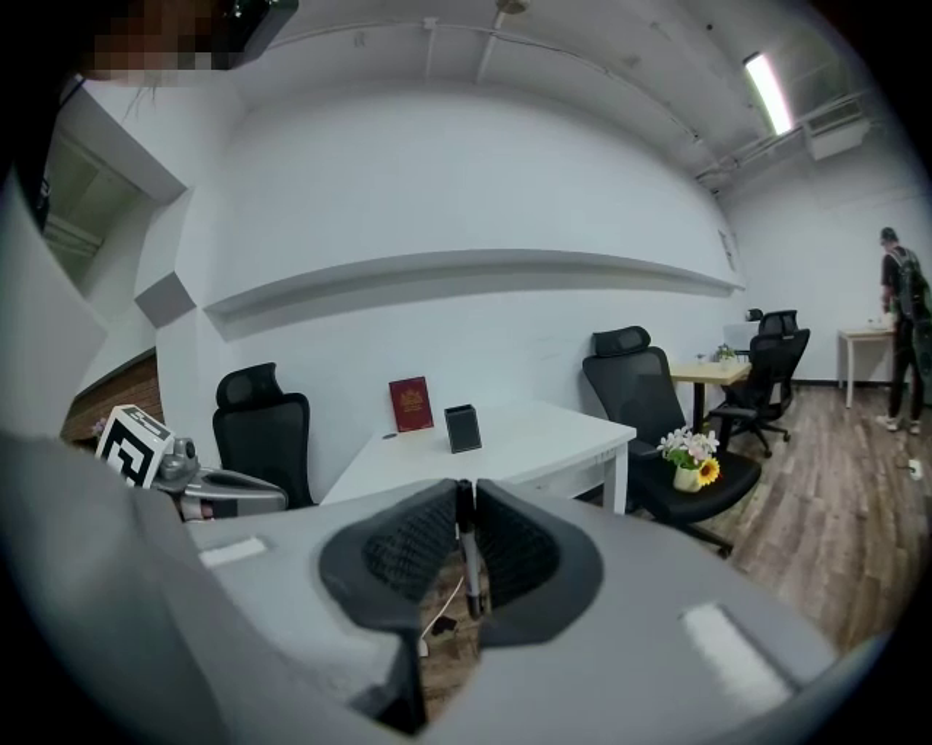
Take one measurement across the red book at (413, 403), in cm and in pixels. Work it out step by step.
Physical span: about 15.8 cm
Opposite edges: (392, 408), (428, 401)
Span in the image = sqrt((428 - 392)^2 + (408 - 401)^2) = 37 px
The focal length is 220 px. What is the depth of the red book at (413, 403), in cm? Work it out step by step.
Distance from the camera = focal length * physical span / span in the image = 220 * 15.8 / 37 = 93.9 cm
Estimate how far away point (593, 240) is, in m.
1.032
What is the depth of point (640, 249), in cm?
113.0
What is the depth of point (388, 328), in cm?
95.6
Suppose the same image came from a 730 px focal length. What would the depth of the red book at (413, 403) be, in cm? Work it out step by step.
Distance from the camera = focal length * physical span / span in the image = 730 * 15.8 / 37 = 311.7 cm
